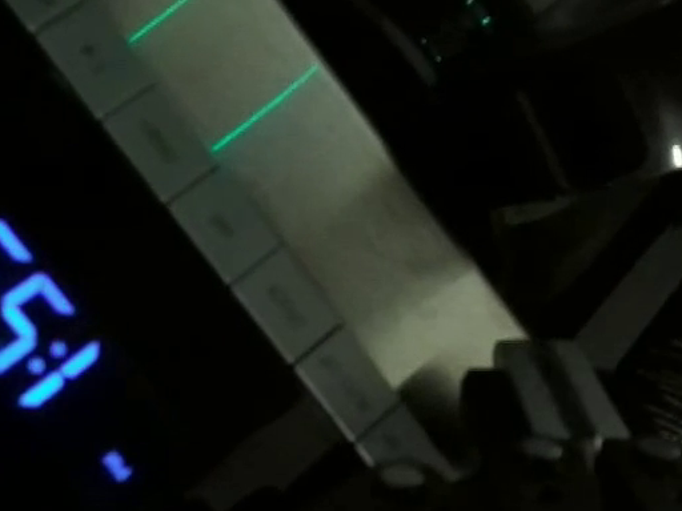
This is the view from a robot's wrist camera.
Query: What is the depth value of the spot at <53, 347>?
Result: 14.8 cm.
Query: Distance of the spot at <504, 355> from the lens?
Result: 16.2 cm.
Query: The spot at <44, 43> or the spot at <661, 75>: which one is farther away from the camera?
Result: The spot at <661, 75>.
Query: Quick one: depth of the spot at <84, 72>?
Result: 16.1 cm.
Query: Check whether the distance from the camera to the spot at <315, 80> exceeds 30 cm.
Result: No.
Query: Give the depth of the spot at <433, 435> relative to the camera.
Result: 17.5 cm.
Query: Between the spot at <504, 355> and the spot at <84, 72>, what's the distance?
Result: 8.3 cm.
Query: Any idea how far the spot at <315, 80> is from the spot at <661, 75>?
Result: 7.2 cm.
